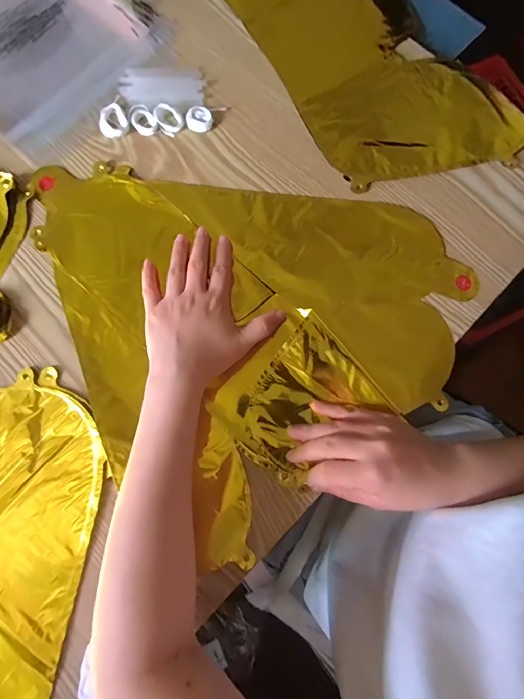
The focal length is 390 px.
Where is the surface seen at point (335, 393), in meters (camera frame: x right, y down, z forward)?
(0.067, 0.040, 0.356)

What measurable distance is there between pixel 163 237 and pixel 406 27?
400 millimetres

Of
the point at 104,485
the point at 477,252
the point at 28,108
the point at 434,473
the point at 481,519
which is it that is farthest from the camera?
the point at 28,108

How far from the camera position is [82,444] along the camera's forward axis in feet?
1.162

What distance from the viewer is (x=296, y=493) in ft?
1.129

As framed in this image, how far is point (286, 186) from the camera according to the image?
1.340ft

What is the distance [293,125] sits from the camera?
0.419 m

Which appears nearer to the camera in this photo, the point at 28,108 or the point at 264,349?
the point at 264,349

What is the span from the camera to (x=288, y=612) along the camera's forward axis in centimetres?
58.4

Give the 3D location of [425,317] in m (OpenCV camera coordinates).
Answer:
(0.158, -0.031, 0.378)

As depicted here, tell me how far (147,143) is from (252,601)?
0.659 m

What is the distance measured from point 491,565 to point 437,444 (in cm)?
9.6

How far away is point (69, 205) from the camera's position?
1.323 ft

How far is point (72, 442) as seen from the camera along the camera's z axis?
1.164ft

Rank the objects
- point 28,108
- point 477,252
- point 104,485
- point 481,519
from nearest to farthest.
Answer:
point 481,519
point 104,485
point 477,252
point 28,108

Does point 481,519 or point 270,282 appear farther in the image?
point 270,282

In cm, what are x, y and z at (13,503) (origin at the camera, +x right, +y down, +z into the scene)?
(-21.8, 13.5, 34.1)

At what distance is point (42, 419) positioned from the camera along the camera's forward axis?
0.360 m

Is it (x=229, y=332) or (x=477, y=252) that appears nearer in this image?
(x=229, y=332)

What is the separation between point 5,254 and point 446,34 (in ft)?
1.904

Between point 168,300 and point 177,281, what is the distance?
0.80 inches

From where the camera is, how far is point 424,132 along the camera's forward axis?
16.25 inches

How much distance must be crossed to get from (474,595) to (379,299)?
248 millimetres
